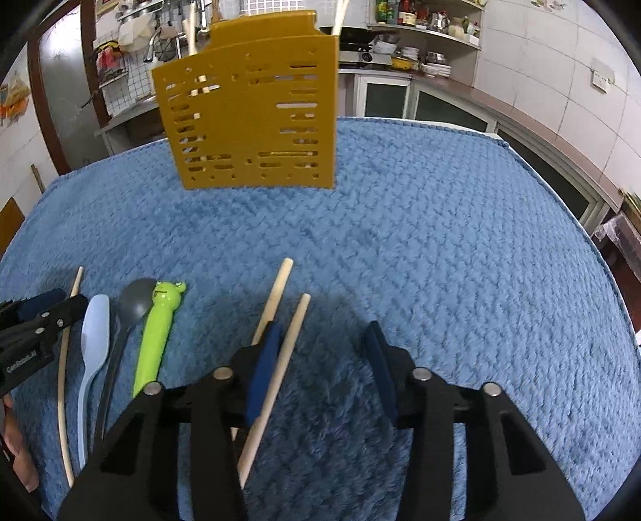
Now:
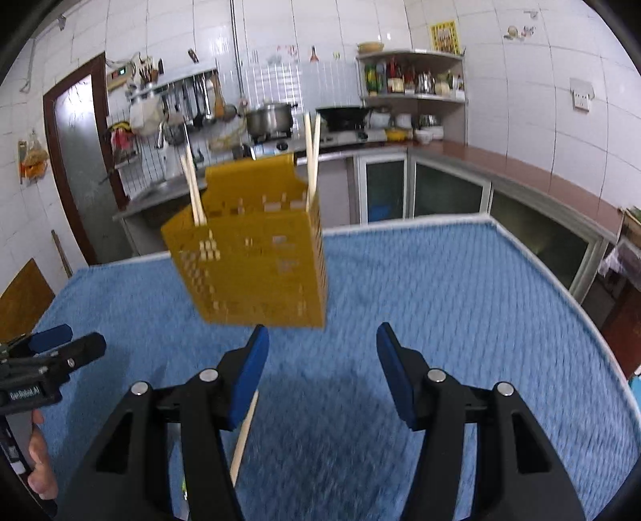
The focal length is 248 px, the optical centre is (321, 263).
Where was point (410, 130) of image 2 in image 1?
[416, 63]
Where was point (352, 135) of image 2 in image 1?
[356, 55]
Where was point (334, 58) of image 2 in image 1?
out of view
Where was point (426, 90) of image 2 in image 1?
[438, 28]
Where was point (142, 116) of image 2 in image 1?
[132, 34]
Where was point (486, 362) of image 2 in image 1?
[517, 252]
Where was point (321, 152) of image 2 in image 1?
hidden
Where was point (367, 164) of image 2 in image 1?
[369, 84]
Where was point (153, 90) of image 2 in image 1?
[146, 9]
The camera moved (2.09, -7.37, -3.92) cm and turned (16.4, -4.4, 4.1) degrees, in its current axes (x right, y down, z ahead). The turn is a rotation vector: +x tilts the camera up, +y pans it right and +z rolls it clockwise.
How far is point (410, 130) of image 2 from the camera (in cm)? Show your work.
In image 1: (416, 63)
Lens distortion: too large to triangulate
Estimated depth ≈ 138.9 cm
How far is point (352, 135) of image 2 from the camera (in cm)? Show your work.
In image 1: (356, 55)
Lens distortion: too large to triangulate
Estimated depth ≈ 111.8 cm
